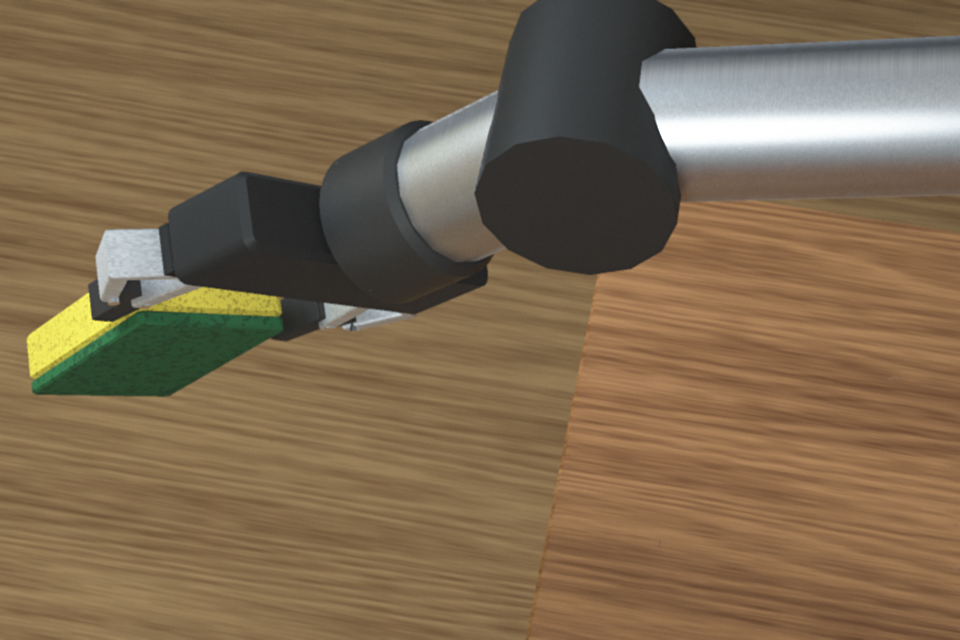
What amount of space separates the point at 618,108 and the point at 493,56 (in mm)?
1621

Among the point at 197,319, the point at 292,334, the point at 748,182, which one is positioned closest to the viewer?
the point at 748,182

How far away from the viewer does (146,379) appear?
0.857 m

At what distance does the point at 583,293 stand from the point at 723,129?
4.557 feet

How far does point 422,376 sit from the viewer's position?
1.958 meters

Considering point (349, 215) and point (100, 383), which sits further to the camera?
point (100, 383)

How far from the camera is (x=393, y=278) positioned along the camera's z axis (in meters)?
0.719

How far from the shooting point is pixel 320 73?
2219 millimetres

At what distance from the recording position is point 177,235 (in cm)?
72.5

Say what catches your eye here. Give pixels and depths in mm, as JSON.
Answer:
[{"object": "sponge", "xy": [149, 344], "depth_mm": 804}]

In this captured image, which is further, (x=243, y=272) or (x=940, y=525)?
(x=940, y=525)

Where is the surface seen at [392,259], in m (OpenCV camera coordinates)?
(-0.032, -0.022, 0.711)

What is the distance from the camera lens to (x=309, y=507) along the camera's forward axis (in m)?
1.858

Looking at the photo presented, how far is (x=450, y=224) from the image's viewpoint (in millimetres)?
696

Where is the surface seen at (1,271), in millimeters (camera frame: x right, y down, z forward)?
(-502, -51, 2028)

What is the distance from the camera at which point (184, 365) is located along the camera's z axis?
844 millimetres

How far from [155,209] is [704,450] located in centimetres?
122.9

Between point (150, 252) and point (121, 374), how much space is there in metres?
0.124
